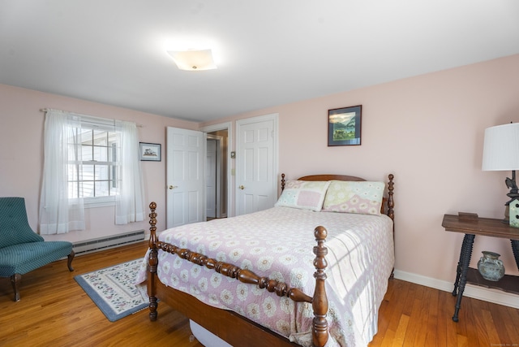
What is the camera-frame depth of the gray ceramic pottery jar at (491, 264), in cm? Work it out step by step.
Opposite edges: (491, 251), (491, 281)
Physical size across the line of sight: about 24.4 cm
Size in pixels = 281 - 251 = 30 px
Focal length: about 230 px
Depth = focal length * physical size / size in pixels = 230 * 24.4 / 30 = 187.1 cm
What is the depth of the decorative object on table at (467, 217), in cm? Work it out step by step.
Opposite edges: (458, 215), (478, 217)
Physical size across the line of sight: about 18.3 cm
Size in pixels = sqrt((478 - 458)^2 + (217 - 215)^2) = 20 px
Depth = focal length * physical size / size in pixels = 230 * 18.3 / 20 = 210.4 cm
